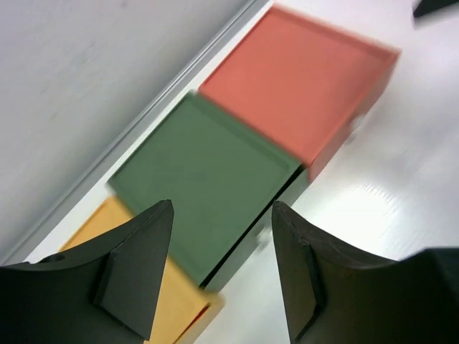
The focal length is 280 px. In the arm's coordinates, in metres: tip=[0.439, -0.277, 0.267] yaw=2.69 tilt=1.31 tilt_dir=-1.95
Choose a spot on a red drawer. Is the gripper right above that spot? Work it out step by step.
Red drawer: at (300, 77)
Spot straight below the gripper: (270, 254)
Offset right in the image ≈ 0.056 m
Offset up in the image ≈ 0.223 m
Image right, in the arm's axes = (cos(yaw), sin(yaw)) = (cos(2.69), sin(2.69)) = (-0.900, 0.436)
Image up, in the arm's axes = (-sin(yaw), cos(yaw)) = (-0.436, -0.900)
Move = offset right * image right + offset up * image up = 0.056 * (-0.900, 0.436) + 0.223 * (-0.436, -0.900) = (-0.148, -0.176) m
Goal = tip + move = (0.439, -0.277) + (-0.148, -0.176) = (0.291, -0.453) m
Length of the move = sqrt((-0.148)^2 + (-0.176)^2) = 0.230 m
Lined up (within 0.02 m)? 0.230 >= 0.02, so no
